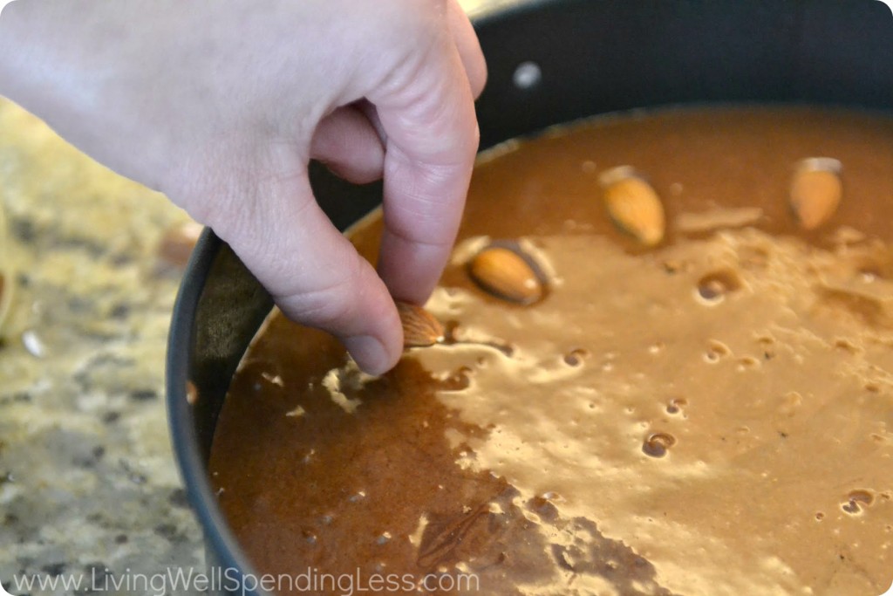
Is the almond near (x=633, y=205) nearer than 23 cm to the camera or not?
no

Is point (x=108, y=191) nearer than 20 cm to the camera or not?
no

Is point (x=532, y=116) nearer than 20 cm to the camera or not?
no

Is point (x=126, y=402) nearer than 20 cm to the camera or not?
no

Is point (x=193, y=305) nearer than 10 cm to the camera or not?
no

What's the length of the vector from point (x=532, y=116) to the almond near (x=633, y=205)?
Around 1.5 in.

